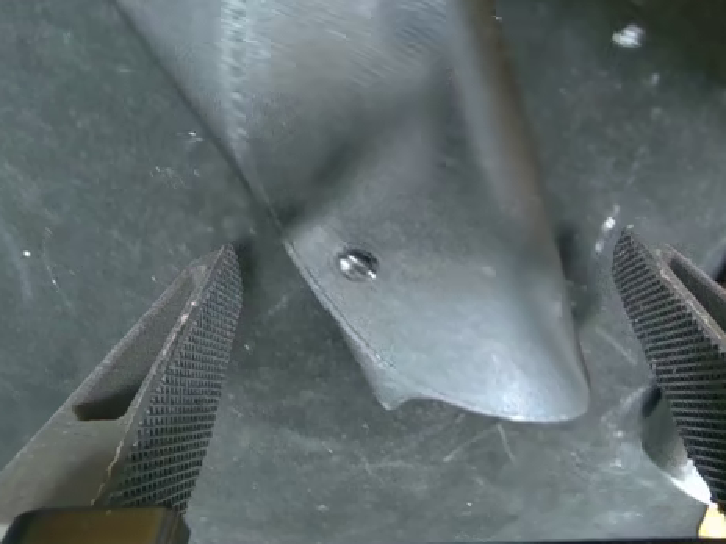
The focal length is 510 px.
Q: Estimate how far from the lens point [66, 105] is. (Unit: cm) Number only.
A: 12.1
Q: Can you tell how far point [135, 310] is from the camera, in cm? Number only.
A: 15.4
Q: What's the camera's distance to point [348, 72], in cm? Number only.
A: 9.6
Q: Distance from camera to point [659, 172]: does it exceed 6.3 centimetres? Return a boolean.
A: True
